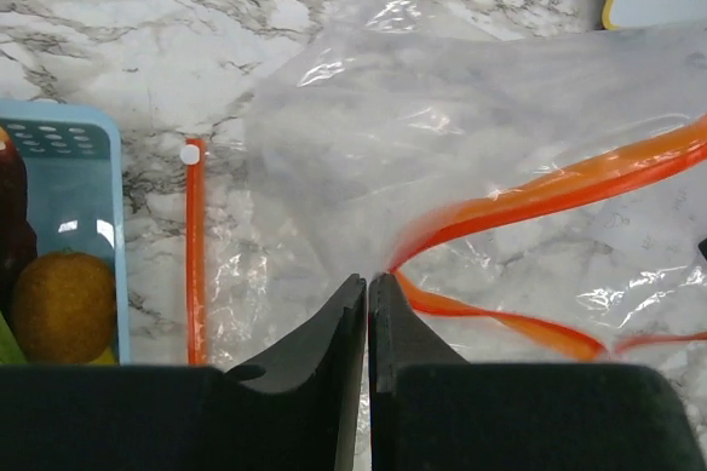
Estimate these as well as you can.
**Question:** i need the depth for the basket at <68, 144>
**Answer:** About 306mm.

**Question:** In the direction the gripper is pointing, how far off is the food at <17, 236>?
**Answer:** About 82mm.

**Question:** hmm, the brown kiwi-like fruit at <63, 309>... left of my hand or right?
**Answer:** Left.

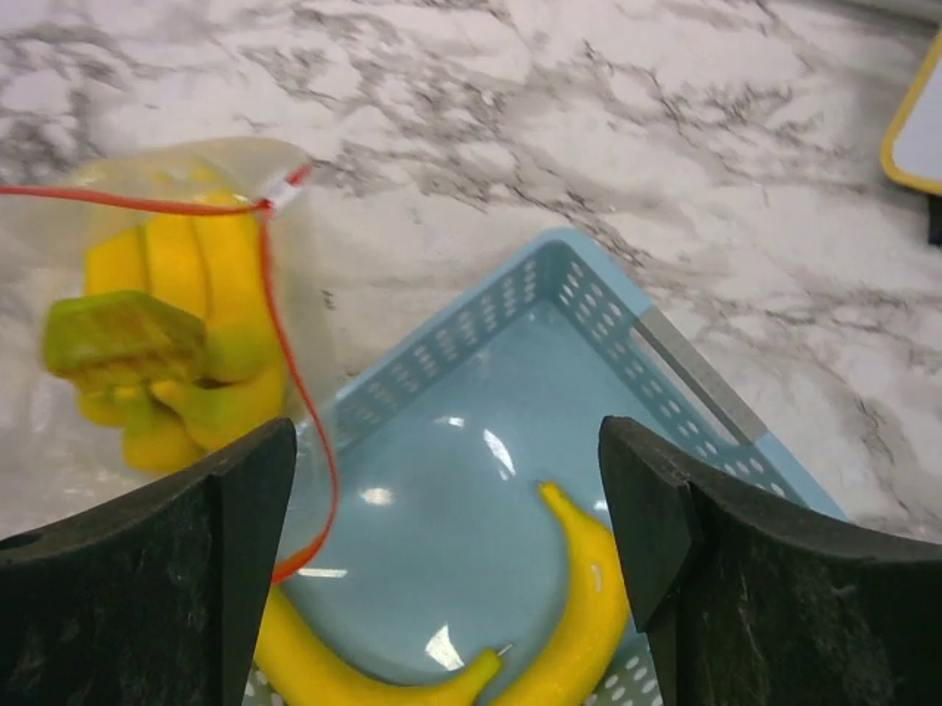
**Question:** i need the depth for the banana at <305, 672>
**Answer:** About 304mm.

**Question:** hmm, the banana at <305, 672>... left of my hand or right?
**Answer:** Left.

